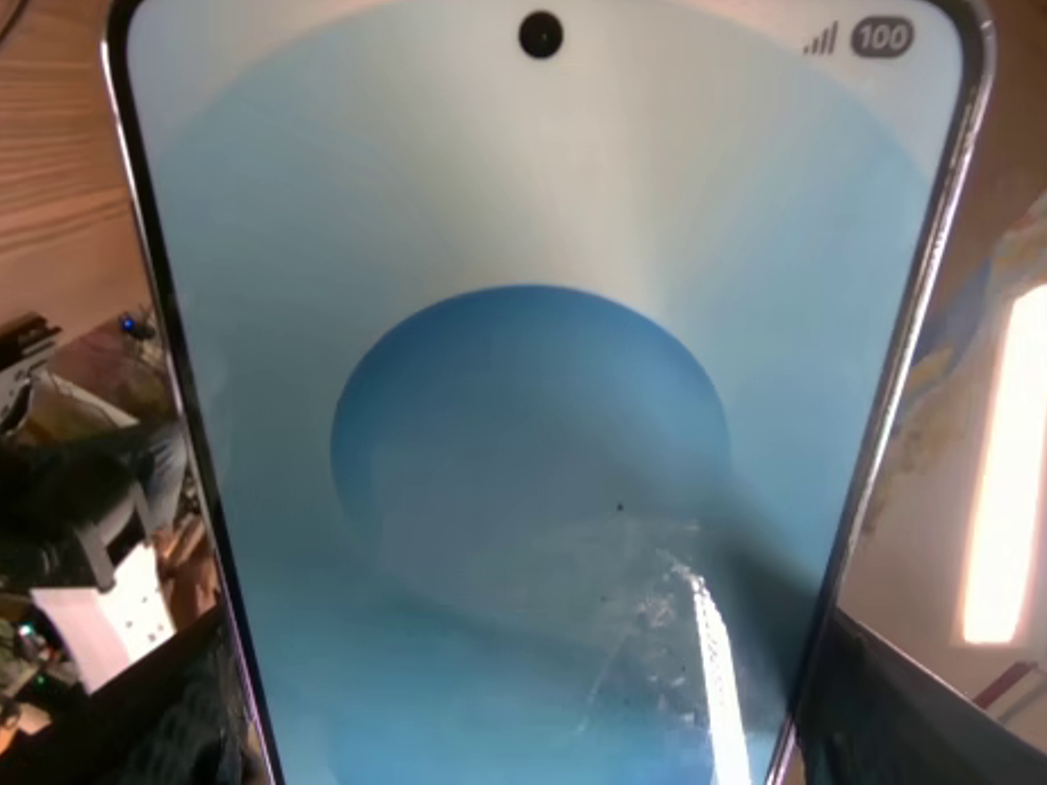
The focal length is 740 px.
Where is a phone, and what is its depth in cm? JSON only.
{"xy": [545, 201], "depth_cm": 6.6}
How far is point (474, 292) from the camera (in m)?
0.069
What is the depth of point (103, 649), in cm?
47.8
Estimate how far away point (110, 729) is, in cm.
6.1
